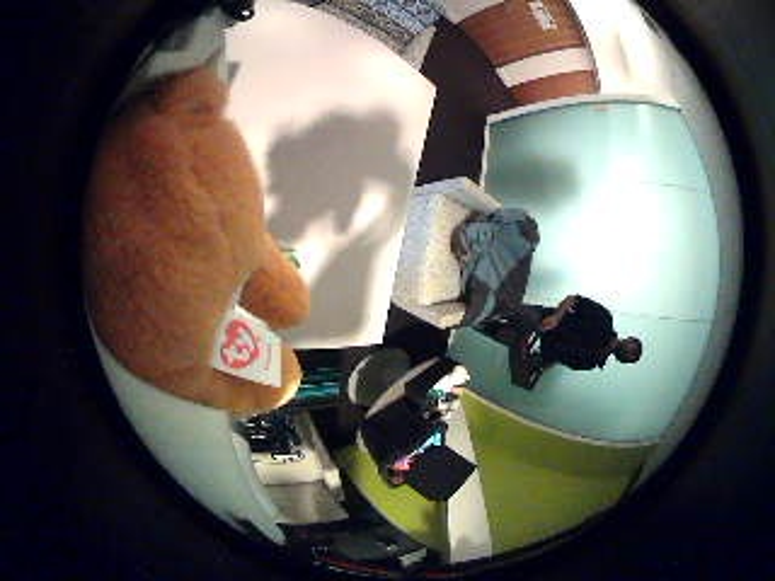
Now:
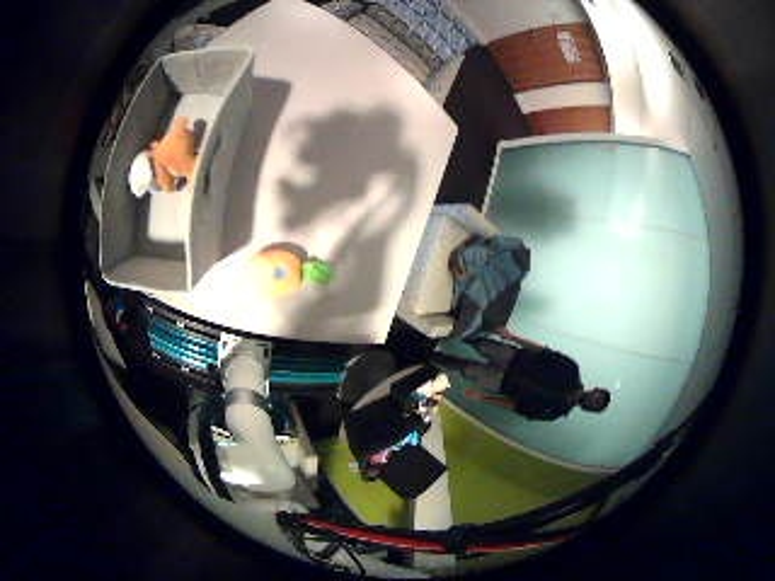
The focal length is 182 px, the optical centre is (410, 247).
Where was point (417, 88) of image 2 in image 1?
[382, 49]
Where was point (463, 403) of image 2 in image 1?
[484, 391]
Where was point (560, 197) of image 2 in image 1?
[557, 163]
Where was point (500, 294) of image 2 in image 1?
[510, 271]
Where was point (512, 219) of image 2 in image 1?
[510, 192]
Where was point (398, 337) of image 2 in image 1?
[404, 332]
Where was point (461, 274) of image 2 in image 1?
[465, 255]
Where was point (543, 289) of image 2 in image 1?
[554, 261]
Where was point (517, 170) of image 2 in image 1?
[509, 142]
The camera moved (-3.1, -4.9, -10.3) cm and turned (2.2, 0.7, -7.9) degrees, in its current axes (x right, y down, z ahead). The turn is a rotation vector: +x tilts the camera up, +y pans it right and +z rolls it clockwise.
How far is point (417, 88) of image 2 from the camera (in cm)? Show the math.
Same point in image 1: (382, 49)
Lens distortion: too large to triangulate
Depth ≈ 46.4 cm
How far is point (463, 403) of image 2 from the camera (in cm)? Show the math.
Same point in image 1: (484, 391)
Lens distortion: too large to triangulate
Depth ≈ 157.4 cm
